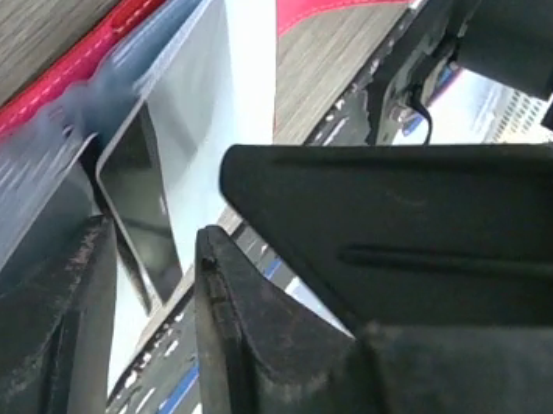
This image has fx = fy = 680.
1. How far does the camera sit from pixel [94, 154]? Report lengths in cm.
13.4
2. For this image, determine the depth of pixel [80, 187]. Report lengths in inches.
5.2
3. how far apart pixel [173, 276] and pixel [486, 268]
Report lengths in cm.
9.3
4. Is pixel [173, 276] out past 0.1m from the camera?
yes
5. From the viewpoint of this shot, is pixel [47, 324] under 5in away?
yes
